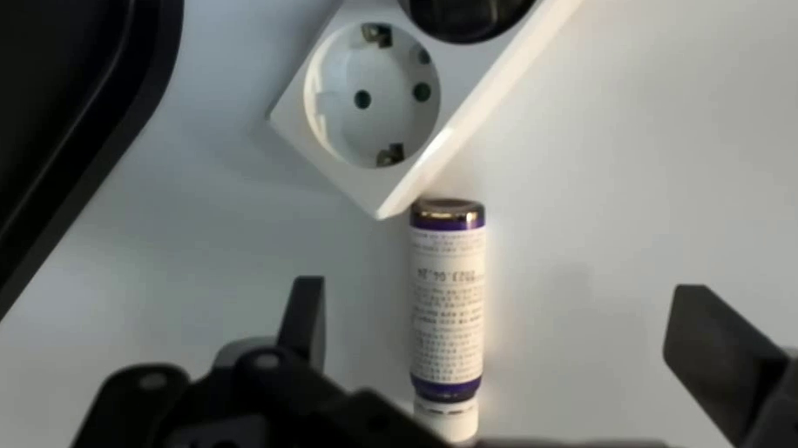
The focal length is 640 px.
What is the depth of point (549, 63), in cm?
19.2
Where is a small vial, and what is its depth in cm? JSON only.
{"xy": [448, 219], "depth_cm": 19.3}
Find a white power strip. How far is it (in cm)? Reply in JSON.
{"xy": [394, 90], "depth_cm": 18.9}
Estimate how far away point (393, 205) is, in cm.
18.1
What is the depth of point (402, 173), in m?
0.175
